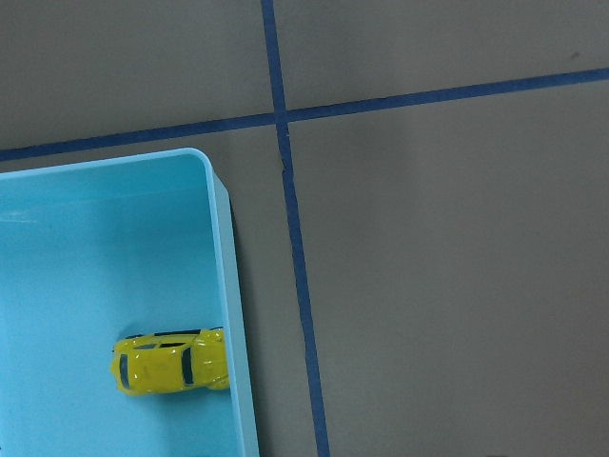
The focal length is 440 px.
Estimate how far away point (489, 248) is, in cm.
37.4
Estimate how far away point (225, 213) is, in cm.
33.9
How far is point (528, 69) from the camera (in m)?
0.376
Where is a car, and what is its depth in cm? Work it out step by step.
Position in the image: (166, 362)
Opposite edges: (166, 332), (171, 392)
Size in the image = sqrt((171 - 166)**2 + (392 - 332)**2) = 60 px
Physical size ~ 4.8 cm
Depth = focal length * physical size / size in the image = 440 * 4.8 / 60 = 35.2 cm
